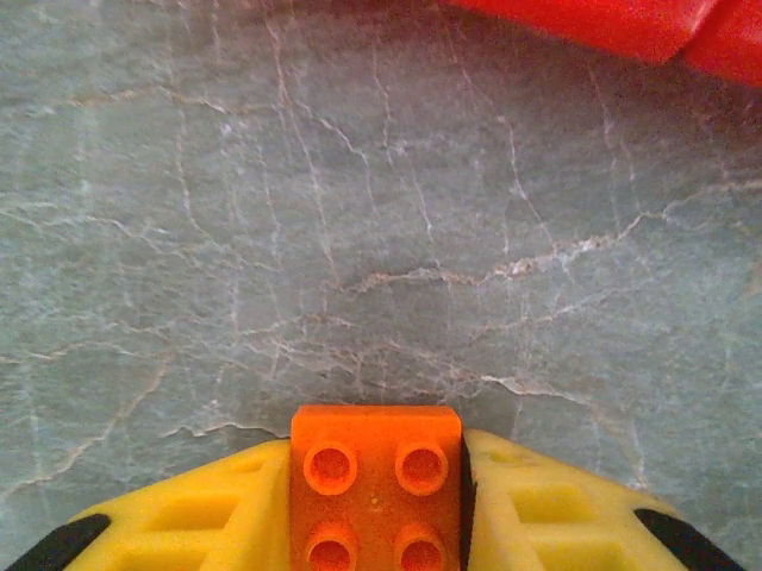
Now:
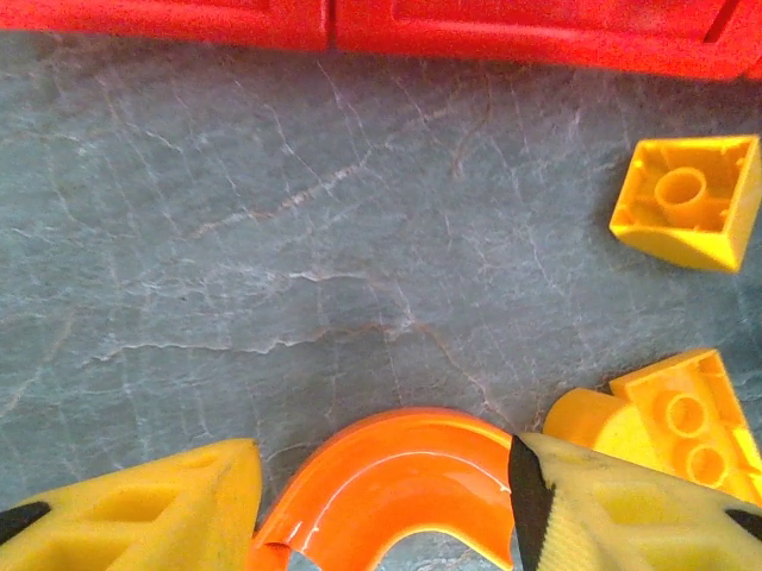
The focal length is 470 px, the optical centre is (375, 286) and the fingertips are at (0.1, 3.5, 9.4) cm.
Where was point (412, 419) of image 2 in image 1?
out of view
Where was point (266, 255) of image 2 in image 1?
[454, 339]
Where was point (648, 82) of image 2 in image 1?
out of view
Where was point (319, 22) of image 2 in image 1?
[694, 20]
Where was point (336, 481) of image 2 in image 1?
out of view
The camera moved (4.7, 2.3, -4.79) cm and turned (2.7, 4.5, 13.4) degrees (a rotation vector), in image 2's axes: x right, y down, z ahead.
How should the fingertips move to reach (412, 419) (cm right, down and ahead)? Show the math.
In image 1: out of view, so can't triangulate
Depth: about 13.1 cm
Right of the camera = (x - centre x) * depth / focal length = (412 - 375) * 13.1 / 470 = 1.0 cm
Down from the camera = (y - centre y) * depth / focal length = (419 - 286) * 13.1 / 470 = 3.7 cm
From the fingertips = (right, down, depth) - fingertips = (1.0, 3.7, 13.1) - (0.1, 3.5, 9.4) = (0.9, 0.2, 3.7) cm
Between the fingers? no
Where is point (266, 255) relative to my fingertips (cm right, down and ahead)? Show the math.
In image 1: (454, 339)
Lens distortion: small
Corrected for the turn = (454, 339) rotated by (-2.7, -4.5, -13.4) degrees = (430, 345)
Shift in x = 430 - 266 = 164 px
Pixels from centre = 430 - 375 = 55 px
Depth = (focal length * move right - pixels from centre * move ahead) / shift = (470 * 4.7 - 55 * (-4.79)) / 164 = (2209 - (-263.45)) / 164 = 2472.45 / 164 = 15.1 cm
Right of the camera = (x - centre x) * depth / focal length = (266 - 375) * 15.1 / 470 = -3.5 cm
Down from the camera = (y - centre y) * depth / focal length = (255 - 286) * 15.1 / 470 = -1.0 cm
From the fingertips = (right, down, depth) - fingertips = (-3.5, -1.0, 15.1) - (0.1, 3.5, 9.4) = (-3.6, -4.5, 5.7) cm
Between the fingers? no
